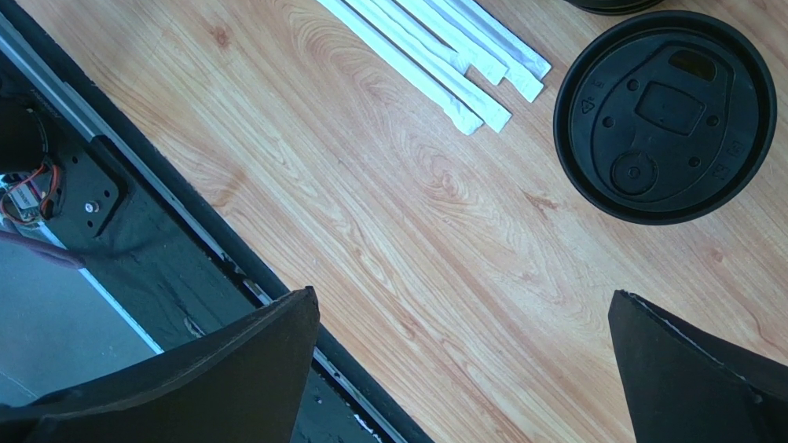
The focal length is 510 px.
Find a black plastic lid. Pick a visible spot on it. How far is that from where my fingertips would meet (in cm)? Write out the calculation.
Where the fingertips would meet: pixel (462, 300), depth ≈ 14.9 cm
Black plastic lid: pixel (668, 105), depth ≈ 20.3 cm
Ahead = object depth − fingertip depth = 20.3 − 14.9 = 5.4 cm
Right of the fingertips ≈ 8.3 cm
Down from the fingertips ≈ -7.2 cm
Distance = √(ahead² + right² + down²) = √(5.4² + 8.3² + (-7.2)²) = 12.2 cm
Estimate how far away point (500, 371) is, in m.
0.379
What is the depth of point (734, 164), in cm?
20.0
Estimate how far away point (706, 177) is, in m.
0.204
